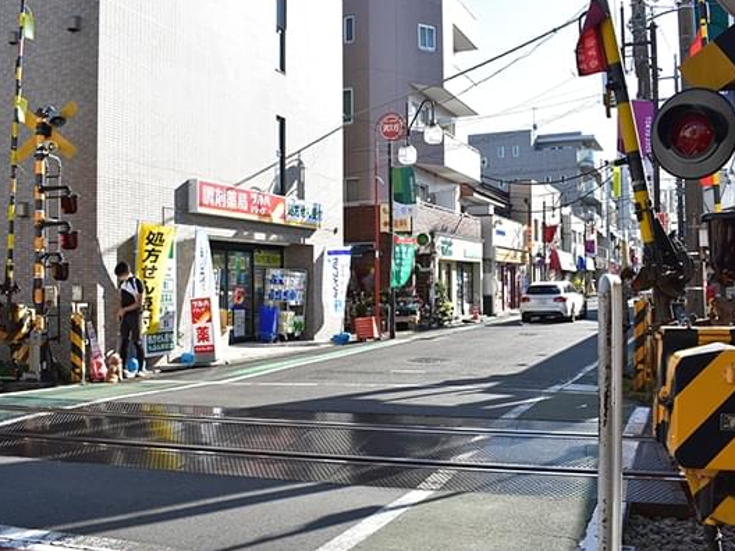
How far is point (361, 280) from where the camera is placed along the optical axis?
25547 millimetres

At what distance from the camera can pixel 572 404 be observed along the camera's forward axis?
9404 mm

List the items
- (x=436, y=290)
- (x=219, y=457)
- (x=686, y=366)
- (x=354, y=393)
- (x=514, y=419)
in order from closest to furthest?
(x=686, y=366) < (x=219, y=457) < (x=514, y=419) < (x=354, y=393) < (x=436, y=290)

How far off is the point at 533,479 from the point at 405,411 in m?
3.14

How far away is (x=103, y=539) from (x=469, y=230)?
29.8m

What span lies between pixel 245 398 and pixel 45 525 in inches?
209

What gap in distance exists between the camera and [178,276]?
15149 mm

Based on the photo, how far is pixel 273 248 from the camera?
2058 centimetres

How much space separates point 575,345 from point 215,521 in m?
14.0

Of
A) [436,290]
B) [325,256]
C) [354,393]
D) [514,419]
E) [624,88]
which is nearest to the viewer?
[624,88]

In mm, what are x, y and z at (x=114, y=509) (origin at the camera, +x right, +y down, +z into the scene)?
(-1839, 1707, 5223)

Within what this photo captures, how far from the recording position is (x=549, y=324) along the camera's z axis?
85.5 feet

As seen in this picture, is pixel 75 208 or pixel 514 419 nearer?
pixel 514 419

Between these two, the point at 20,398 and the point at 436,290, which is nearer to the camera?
the point at 20,398

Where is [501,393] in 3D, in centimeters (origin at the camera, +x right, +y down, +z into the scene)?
(195, 171, 1045)

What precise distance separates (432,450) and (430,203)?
927 inches

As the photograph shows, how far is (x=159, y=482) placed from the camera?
233 inches

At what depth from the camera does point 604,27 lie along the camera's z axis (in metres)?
5.48

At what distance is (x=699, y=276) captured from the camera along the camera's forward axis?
9.79 m

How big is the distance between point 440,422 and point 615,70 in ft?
14.6

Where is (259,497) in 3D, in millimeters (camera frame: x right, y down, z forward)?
(-827, 1702, 5504)

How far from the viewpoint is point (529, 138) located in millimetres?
72538

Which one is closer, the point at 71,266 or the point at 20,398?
the point at 20,398
